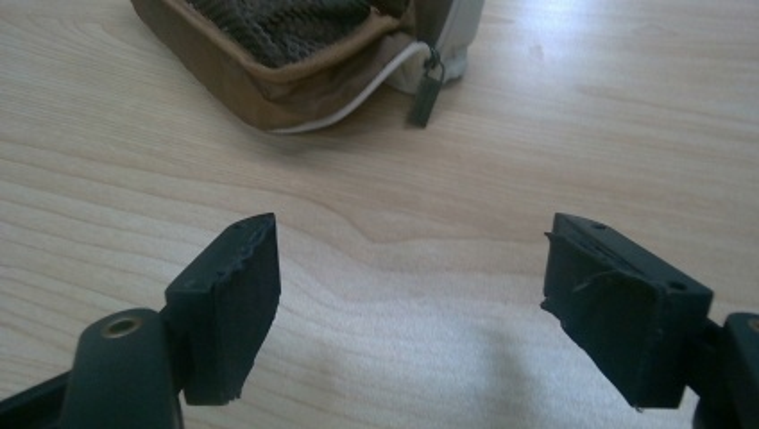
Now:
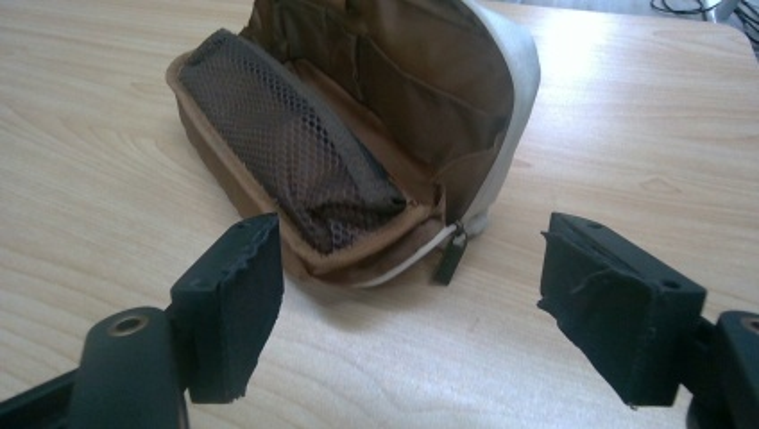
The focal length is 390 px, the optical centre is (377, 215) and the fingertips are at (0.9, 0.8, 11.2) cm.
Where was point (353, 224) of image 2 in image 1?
[312, 39]
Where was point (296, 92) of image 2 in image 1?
out of view
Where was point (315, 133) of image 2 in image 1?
out of view
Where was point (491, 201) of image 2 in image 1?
[469, 38]
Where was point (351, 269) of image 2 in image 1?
[312, 91]
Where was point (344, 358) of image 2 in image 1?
[311, 199]
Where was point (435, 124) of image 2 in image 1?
out of view
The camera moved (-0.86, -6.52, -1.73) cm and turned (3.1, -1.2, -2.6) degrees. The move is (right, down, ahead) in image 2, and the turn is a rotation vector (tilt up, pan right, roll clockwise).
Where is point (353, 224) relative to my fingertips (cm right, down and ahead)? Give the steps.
Match in image 1: (312, 39)
Lens distortion: small
Corrected for the turn = (312, 39) rotated by (-3.1, 1.2, 2.6) degrees = (329, 62)
Parallax in y = 62 - 224 = -162 px
Pixels from centre = 62 - 215 = -153 px
Depth = (focal length * move down - pixels from centre * move ahead) / parallax = (390 * (-6.52) - (-153) * (-1.73)) / (-162) = (-2542.8 - 264.69) / (-162) = -2807.49 / (-162) = 17.3 cm
Right of the camera = (x - centre x) * depth / focal length = (353 - 377) * 17.3 / 390 = -1.1 cm
Down from the camera = (y - centre y) * depth / focal length = (224 - 215) * 17.3 / 390 = 0.4 cm
Offset = (right, down, depth) - fingertips = (-1.1, 0.4, 17.3) - (0.9, 0.8, 11.2) = (-2.0, -0.4, 6.1) cm
Between the fingers? no
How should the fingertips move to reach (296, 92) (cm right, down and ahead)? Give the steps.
Match in image 1: out of view, so can't triangulate
Depth: about 20.0 cm
Right of the camera = (x - centre x) * depth / focal length = (296 - 377) * 20.0 / 390 = -4.2 cm
Down from the camera = (y - centre y) * depth / focal length = (92 - 215) * 20.0 / 390 = -6.3 cm
Offset = (right, down, depth) - fingertips = (-4.2, -6.3, 20.0) - (0.9, 0.8, 11.2) = (-5.1, -7.1, 8.8) cm
Between the fingers? no
